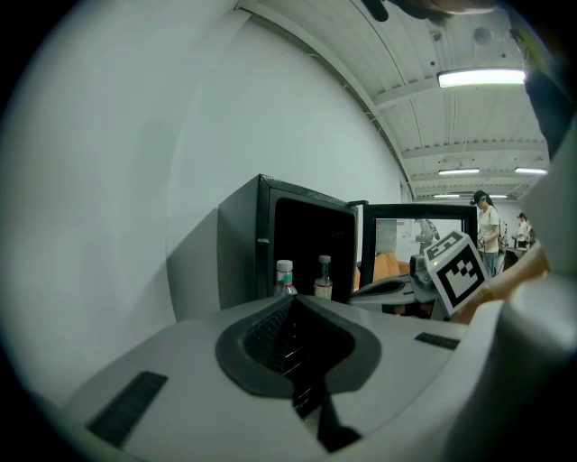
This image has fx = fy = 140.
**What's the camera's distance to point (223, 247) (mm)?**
around 394 mm

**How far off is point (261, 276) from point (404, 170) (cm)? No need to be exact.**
around 458 cm

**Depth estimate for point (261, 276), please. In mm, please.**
around 215 mm

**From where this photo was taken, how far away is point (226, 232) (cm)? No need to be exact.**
around 36 cm

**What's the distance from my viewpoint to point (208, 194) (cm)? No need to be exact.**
around 45 cm

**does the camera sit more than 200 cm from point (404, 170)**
yes

